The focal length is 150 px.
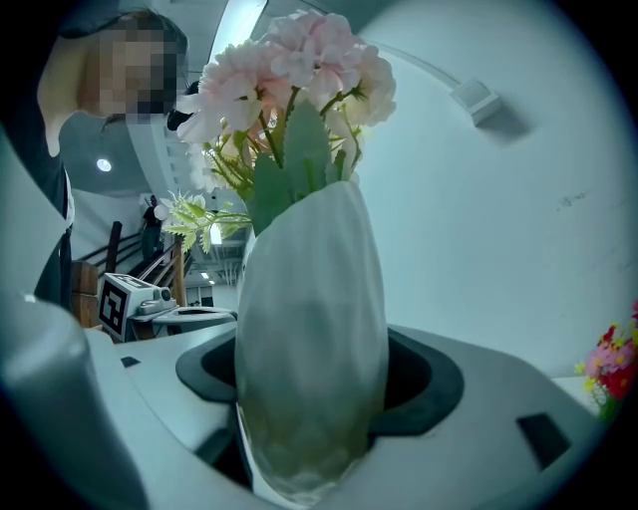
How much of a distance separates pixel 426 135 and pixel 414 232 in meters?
0.26

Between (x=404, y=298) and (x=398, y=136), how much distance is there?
463 millimetres

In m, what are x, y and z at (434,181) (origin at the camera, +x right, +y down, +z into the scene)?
(0.281, -0.165, 0.287)

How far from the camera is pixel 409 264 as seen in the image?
0.36 m

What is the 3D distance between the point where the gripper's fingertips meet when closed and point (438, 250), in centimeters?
34.7

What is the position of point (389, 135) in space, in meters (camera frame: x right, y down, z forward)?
(0.224, -0.353, 0.371)

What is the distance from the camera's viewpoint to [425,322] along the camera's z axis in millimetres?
310

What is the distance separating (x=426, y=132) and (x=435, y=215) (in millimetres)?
223

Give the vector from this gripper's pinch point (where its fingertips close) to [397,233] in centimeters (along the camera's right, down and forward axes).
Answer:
(23.1, -10.0, 28.0)

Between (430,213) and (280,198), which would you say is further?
(430,213)

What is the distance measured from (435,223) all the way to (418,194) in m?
0.09

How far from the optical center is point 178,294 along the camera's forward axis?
206.1 cm

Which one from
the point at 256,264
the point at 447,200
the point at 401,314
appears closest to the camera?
the point at 256,264

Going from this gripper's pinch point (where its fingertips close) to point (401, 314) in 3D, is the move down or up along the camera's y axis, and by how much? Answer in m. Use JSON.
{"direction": "down", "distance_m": 0.124}

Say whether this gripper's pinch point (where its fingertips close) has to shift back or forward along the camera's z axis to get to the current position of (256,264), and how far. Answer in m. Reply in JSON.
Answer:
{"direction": "back", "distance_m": 0.030}

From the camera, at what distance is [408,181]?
1.133 feet

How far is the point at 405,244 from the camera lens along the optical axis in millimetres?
366

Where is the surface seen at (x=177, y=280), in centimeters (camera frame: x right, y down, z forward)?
(-252.0, 54.4, 214.4)

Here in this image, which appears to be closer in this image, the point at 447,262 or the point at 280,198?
the point at 280,198

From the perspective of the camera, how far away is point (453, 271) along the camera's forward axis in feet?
0.86

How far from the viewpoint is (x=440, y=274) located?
0.946 feet

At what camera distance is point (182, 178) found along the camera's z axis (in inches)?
65.59

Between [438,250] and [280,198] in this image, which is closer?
[280,198]

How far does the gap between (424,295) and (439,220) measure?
18.4cm

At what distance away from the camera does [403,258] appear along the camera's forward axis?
1.219 ft

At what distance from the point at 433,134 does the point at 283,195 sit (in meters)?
0.44

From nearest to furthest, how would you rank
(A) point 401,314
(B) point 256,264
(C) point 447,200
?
(B) point 256,264 → (C) point 447,200 → (A) point 401,314
